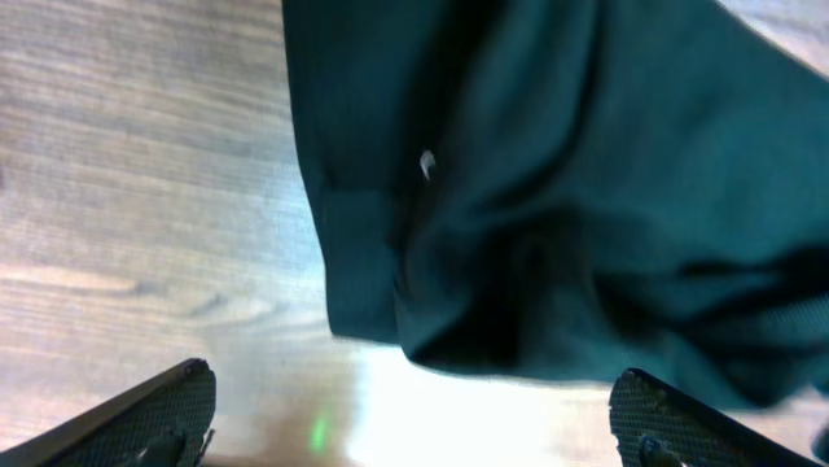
| lateral correction for the black soft-fabric garment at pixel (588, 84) | Right. |
